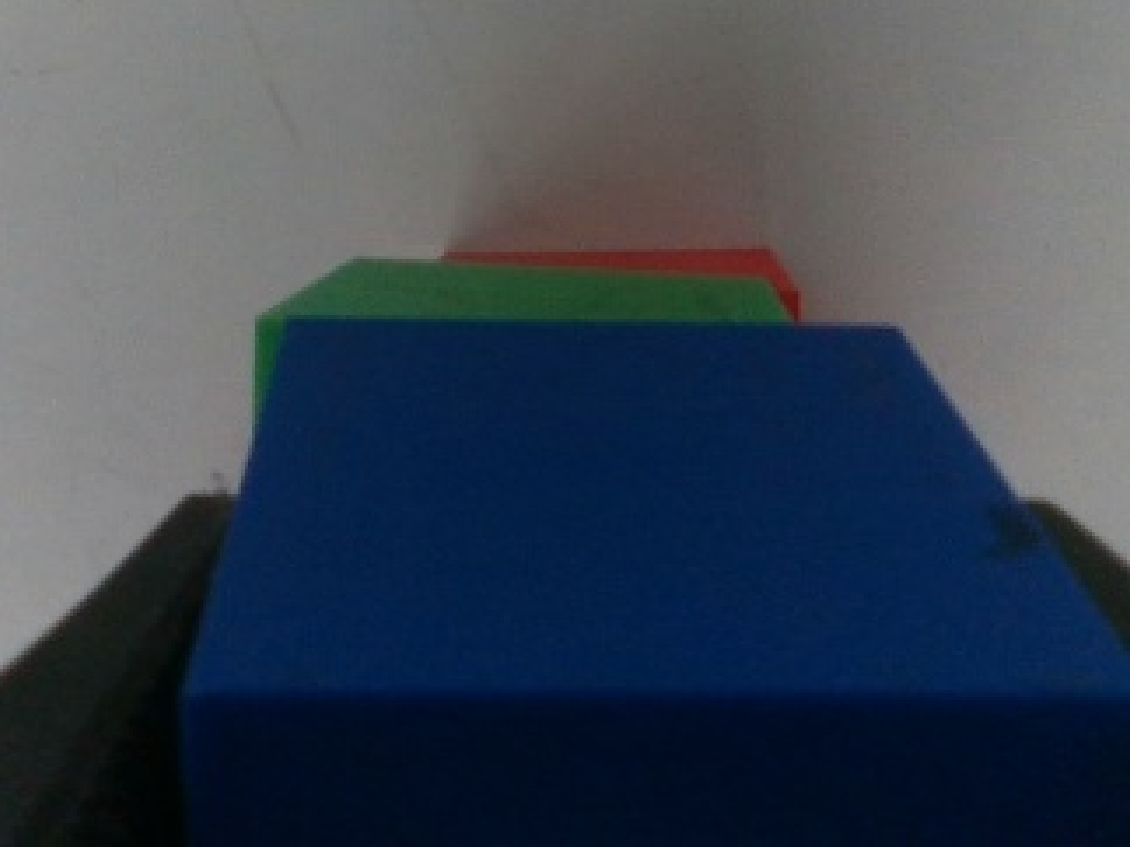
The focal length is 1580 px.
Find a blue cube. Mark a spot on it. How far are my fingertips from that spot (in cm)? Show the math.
Where the fingertips would meet: at (588, 651), depth ~ 11.9 cm
Blue cube: at (655, 586), depth ~ 10.3 cm
Forward = object depth - fingertip depth = 10.3 - 11.9 = -1.6 cm
Right of the fingertips ~ 0.3 cm
Down from the fingertips ~ -0.9 cm
Distance = sqrt(forward**2 + right**2 + down**2) = sqrt((-1.6)**2 + 0.3**2 + (-0.9)**2) = 1.9 cm
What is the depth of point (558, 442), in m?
0.123
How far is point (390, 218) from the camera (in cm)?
23.7
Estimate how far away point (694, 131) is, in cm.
23.5
